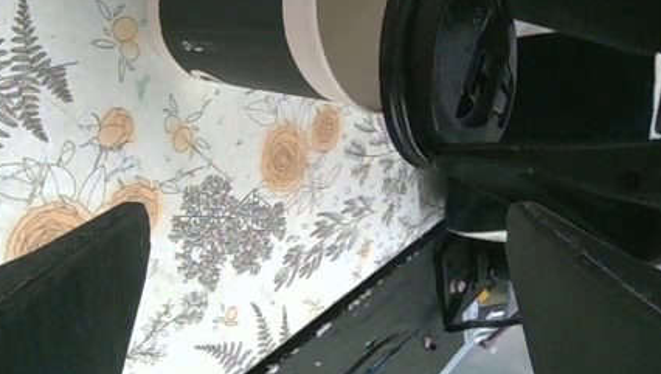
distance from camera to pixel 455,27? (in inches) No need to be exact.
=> I'd say 9 in.
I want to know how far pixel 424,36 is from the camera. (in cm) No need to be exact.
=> I'd estimate 23 cm.
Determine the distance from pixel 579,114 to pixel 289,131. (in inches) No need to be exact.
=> That's roughly 9 in.
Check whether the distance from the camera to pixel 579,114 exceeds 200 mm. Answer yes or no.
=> yes
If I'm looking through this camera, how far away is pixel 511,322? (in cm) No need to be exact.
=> That's 67 cm.
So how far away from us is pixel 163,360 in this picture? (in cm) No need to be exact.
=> Roughly 33 cm from the viewpoint.
